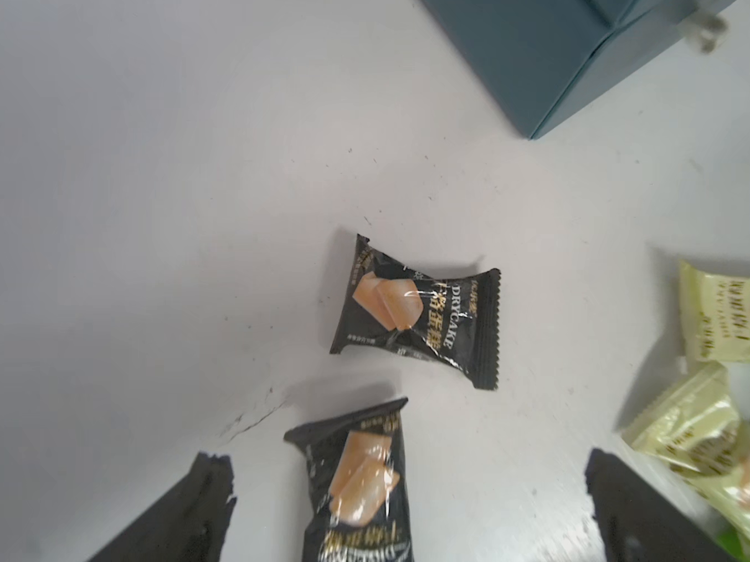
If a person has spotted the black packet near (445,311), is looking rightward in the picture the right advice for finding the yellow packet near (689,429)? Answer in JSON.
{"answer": "yes"}
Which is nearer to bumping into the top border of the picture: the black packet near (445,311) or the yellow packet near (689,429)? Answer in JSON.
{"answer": "the black packet"}
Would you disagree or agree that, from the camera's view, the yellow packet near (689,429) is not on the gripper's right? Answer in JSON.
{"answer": "disagree"}
